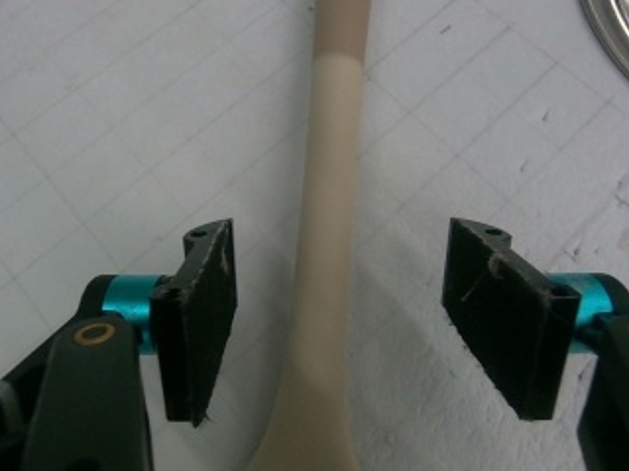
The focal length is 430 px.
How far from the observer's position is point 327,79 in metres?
0.125

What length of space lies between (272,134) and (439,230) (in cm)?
5.7

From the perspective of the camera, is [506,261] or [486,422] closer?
[506,261]

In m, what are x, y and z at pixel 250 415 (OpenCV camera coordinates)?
(-0.016, 0.046, 0.108)

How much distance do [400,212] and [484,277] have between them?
0.155ft

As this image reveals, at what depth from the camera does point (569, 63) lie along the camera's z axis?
13.9 centimetres

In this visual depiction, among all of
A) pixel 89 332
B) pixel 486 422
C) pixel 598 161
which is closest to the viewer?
pixel 89 332

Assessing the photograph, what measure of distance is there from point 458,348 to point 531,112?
76 millimetres

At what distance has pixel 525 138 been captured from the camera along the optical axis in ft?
0.430

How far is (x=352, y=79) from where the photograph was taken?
0.128m

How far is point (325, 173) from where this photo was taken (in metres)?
0.119

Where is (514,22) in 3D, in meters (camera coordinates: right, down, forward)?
(0.066, -0.070, 0.143)

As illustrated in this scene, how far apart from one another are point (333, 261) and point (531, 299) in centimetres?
4.8

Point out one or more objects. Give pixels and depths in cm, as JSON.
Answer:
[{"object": "handle", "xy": [327, 244], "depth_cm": 10.7}]

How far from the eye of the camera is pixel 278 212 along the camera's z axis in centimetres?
12.3

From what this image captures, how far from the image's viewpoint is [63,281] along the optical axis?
0.382ft

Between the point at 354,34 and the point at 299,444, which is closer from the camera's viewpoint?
the point at 299,444

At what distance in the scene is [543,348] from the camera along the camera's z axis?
0.066 metres
